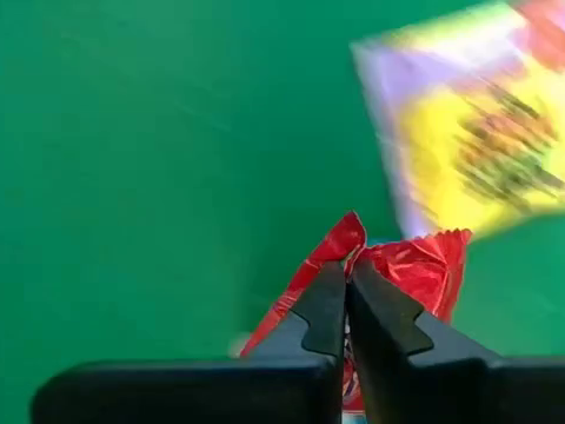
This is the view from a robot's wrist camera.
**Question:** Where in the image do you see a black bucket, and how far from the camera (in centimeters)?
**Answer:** black bucket not found

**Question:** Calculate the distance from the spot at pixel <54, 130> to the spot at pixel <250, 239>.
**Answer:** 7.9 centimeters

